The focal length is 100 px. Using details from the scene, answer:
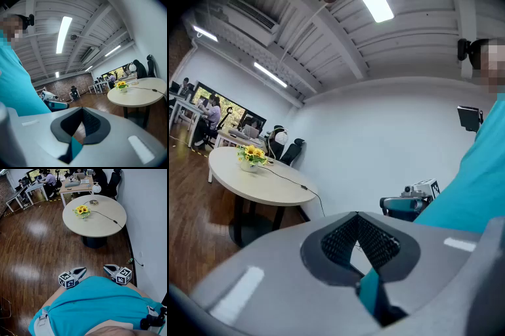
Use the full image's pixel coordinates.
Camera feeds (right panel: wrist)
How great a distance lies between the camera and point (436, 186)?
8.12 inches

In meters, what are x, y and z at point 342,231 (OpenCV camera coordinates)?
(0.003, 0.054, 0.076)

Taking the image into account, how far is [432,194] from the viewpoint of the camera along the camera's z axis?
0.619 feet

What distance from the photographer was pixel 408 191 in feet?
0.868

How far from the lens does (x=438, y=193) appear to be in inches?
7.80

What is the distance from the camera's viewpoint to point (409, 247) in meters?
0.039

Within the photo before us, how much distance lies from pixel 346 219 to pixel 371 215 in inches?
1.01

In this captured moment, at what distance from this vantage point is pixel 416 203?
0.637ft

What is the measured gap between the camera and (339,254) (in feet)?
0.237

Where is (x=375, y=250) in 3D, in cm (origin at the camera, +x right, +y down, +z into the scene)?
(3.0, 7.2, 6.7)

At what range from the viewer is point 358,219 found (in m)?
0.095

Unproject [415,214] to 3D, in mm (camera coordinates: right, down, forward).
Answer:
(201, 128, 197)

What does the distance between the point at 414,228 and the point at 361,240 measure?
5.9 centimetres

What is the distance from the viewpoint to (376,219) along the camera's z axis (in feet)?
0.261
